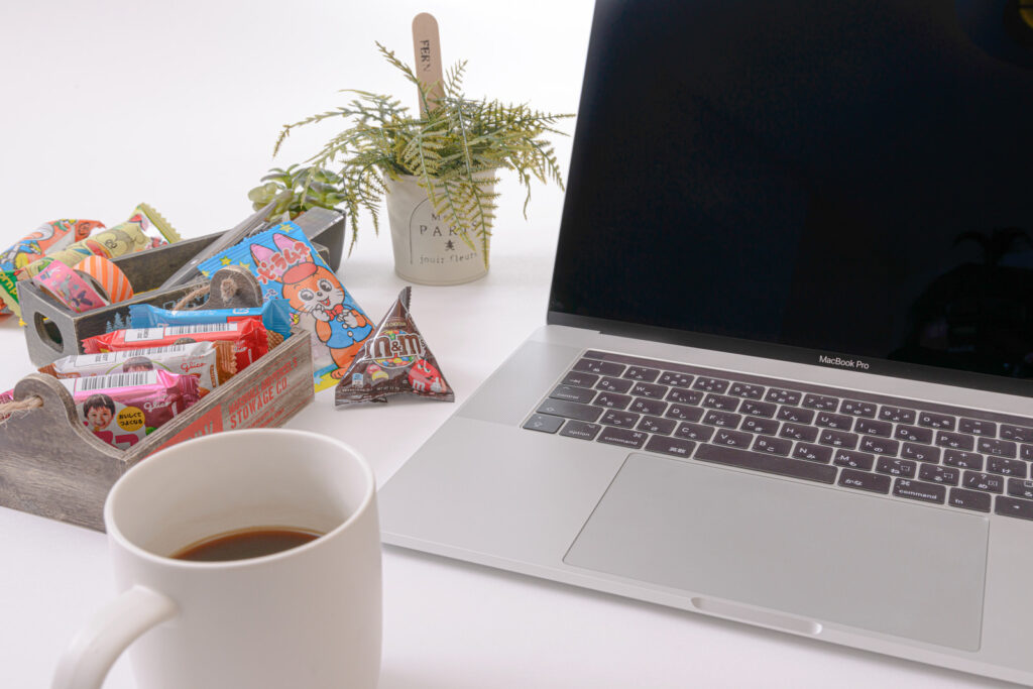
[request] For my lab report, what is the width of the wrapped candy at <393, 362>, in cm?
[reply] 5.8 centimetres
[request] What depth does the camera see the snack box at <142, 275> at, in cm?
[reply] 77.4 centimetres
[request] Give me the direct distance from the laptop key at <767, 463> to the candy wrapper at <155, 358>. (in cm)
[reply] 29.2 centimetres
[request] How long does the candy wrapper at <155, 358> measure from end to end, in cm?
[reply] 9.4 centimetres
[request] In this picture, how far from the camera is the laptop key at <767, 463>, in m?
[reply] 0.600 metres
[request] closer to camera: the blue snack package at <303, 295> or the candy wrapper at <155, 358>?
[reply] the candy wrapper
